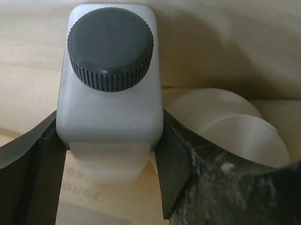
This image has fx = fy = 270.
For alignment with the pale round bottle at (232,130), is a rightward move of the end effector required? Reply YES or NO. YES
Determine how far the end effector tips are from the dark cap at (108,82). ~5.6 cm
